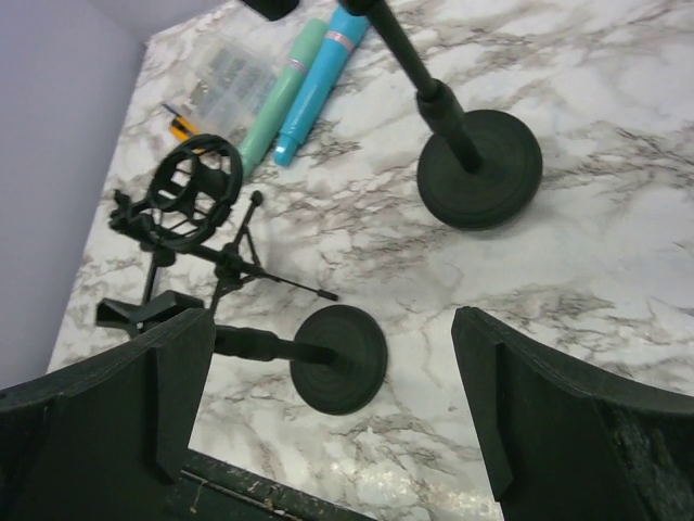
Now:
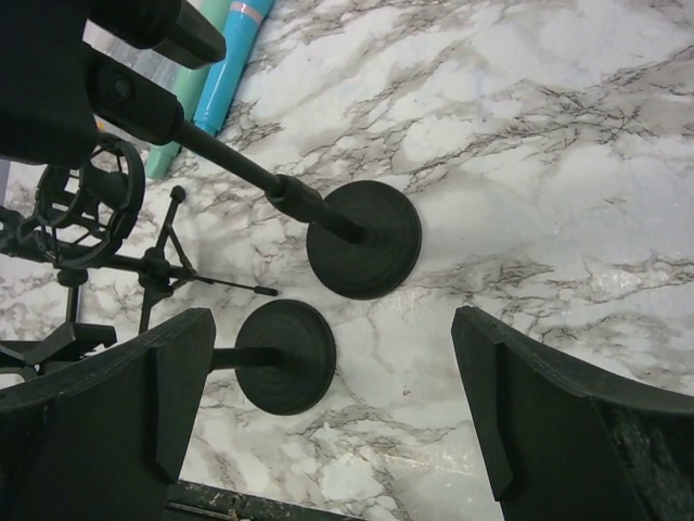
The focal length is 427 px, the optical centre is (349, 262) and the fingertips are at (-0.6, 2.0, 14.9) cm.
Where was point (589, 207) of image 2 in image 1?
[657, 249]
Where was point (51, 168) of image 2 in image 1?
[165, 161]
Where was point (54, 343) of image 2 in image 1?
[156, 307]
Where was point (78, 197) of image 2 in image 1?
[187, 186]
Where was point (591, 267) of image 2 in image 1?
[655, 308]
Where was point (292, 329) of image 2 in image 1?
[348, 333]
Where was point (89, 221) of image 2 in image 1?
[189, 210]
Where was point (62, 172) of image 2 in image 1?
[172, 165]
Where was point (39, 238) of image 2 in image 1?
[146, 219]
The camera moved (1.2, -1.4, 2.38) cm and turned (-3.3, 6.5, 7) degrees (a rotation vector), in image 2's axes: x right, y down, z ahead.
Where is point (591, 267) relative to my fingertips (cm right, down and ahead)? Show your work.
Same point in image 1: (655, 308)
Lens distortion: small
Without the rotation = (655, 308) rotated by (3.3, -6.5, -7) degrees = (588, 249)
Disparity in y = 249 − 267 = -18 px
Pixels from centre = 249 − 262 = -13 px
Depth = (focal length × move down − pixels from centre × move ahead) ÷ disparity = (427 × (-1.4) − (-13) × 2.38) ÷ (-18) = (-597.8 − (-30.94)) ÷ (-18) = -566.86 ÷ (-18) = 31.5 cm
Right of the camera ≈ 18.0 cm
Down from the camera ≈ 0.4 cm
Offset = (right, down, depth) − fingertips = (18.0, 0.4, 31.5) − (-0.6, 2.0, 14.9) = (18.6, -1.6, 16.6) cm
Would the fingertips close on that exact spot? no
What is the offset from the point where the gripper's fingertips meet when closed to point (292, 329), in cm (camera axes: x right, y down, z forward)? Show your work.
Same point in image 1: (348, 333)
Lens distortion: small
Without the rotation = (348, 333) rotated by (3.3, -6.5, -7) degrees = (307, 311)
Disparity in y = 311 − 329 = -18 px
Pixels from centre = 311 − 262 = 49 px
Depth = (focal length × move down − pixels from centre × move ahead) ÷ disparity = (427 × (-1.4) − 49 × 2.38) ÷ (-18) = (-597.8 − 116.62) ÷ (-18) = -714.42 ÷ (-18) = 39.7 cm
Right of the camera = (x − centre x) × depth ÷ focal length = (292 − 349) × 39.7 ÷ 427 = -5.3 cm
Down from the camera = (y − centre y) × depth ÷ focal length = (329 − 262) × 39.7 ÷ 427 = 6.2 cm
Offset = (right, down, depth) − fingertips = (-5.3, 6.2, 39.7) − (-0.6, 2.0, 14.9) = (-4.7, 4.2, 24.8) cm
Would the fingertips close on that exact spot? no
